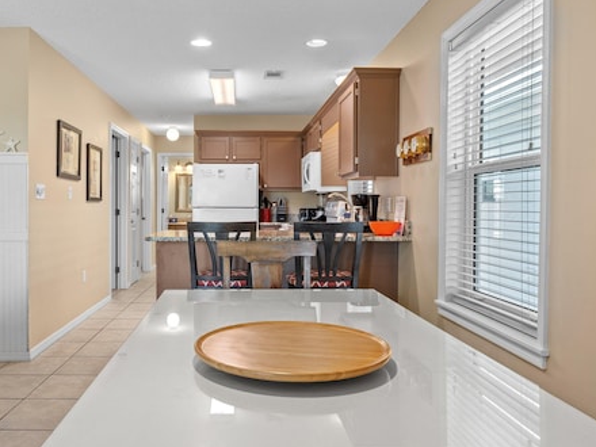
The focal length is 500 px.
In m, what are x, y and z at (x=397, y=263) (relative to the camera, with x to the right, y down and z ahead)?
(0.71, 0.29, 3.74)

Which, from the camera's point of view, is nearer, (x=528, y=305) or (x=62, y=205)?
(x=528, y=305)

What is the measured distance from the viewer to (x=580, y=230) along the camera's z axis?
1.84m

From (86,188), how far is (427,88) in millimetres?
3351

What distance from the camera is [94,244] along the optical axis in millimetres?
5124

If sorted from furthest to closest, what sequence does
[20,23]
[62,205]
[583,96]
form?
[62,205] > [20,23] > [583,96]

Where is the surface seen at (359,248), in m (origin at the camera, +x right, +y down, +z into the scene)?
(0.37, 0.15, 3.15)

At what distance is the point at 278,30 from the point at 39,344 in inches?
117

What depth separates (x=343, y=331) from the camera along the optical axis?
1.20m

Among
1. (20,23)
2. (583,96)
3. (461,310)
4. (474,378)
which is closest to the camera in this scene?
(474,378)

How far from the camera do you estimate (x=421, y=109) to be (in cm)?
329

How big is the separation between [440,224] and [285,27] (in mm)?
1764

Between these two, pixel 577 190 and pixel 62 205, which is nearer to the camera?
pixel 577 190

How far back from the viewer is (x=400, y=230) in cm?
361

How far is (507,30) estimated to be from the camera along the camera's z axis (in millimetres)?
2416

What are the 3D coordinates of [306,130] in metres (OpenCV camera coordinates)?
(0.10, -1.17, 6.34)

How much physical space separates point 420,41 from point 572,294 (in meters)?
2.03

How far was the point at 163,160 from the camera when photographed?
28.9ft

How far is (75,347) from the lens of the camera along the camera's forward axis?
3906 mm

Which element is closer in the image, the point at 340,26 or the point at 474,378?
the point at 474,378

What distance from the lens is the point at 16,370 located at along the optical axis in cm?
334

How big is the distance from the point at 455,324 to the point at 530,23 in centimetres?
152

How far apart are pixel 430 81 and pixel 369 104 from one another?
61cm
